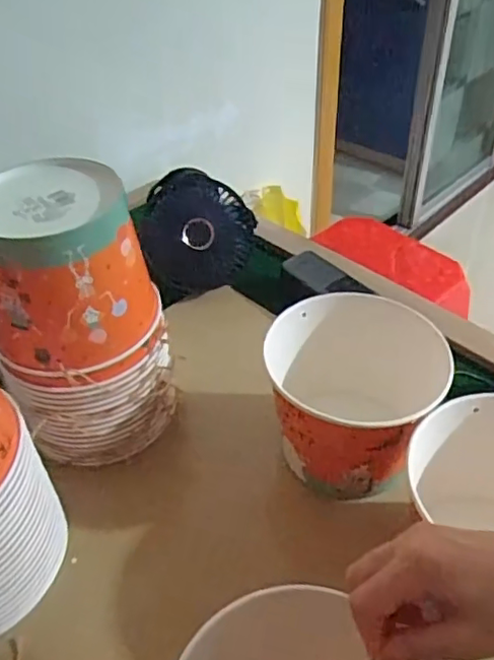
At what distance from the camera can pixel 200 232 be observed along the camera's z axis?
78.5cm

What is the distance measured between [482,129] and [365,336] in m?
1.95

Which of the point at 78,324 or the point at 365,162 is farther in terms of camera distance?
the point at 365,162

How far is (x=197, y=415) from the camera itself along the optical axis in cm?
67.7

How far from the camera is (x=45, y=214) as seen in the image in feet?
1.67

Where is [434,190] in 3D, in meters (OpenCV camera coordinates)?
(0.727, -0.541, 2.388)

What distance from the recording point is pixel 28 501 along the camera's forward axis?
1.565 ft

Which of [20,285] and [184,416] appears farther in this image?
[184,416]

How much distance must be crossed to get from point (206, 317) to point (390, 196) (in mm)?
1919

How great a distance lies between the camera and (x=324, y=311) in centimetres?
61.5

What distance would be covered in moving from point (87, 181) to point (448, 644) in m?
0.44

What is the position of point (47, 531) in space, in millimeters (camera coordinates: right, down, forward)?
(-166, 167, 509)

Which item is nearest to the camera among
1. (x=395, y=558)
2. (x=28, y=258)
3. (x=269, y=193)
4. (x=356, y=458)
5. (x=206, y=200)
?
(x=395, y=558)

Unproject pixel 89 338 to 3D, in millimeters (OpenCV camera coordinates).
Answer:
(-136, 7, 528)

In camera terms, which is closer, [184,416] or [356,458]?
[356,458]

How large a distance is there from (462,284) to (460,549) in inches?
32.31

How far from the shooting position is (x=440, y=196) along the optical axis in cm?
237.8

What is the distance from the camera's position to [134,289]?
54.6cm

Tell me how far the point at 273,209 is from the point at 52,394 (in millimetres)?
909

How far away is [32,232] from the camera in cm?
47.3

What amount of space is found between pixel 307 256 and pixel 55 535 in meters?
0.46

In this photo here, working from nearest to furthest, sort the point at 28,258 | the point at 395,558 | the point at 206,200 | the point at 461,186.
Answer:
the point at 395,558 < the point at 28,258 < the point at 206,200 < the point at 461,186

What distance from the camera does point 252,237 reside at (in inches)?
34.85
